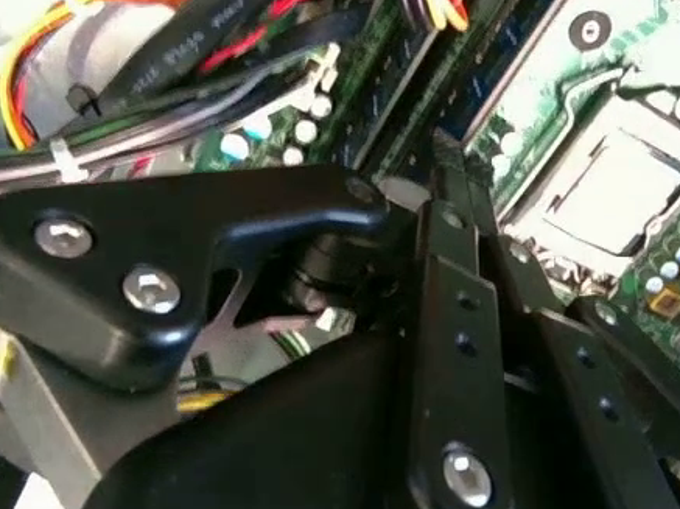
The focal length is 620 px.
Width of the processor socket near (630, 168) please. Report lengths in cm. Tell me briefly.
For the processor socket near (630, 168), the width is 5.3 cm.
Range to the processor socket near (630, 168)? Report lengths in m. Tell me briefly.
The processor socket near (630, 168) has a depth from the camera of 0.186 m.
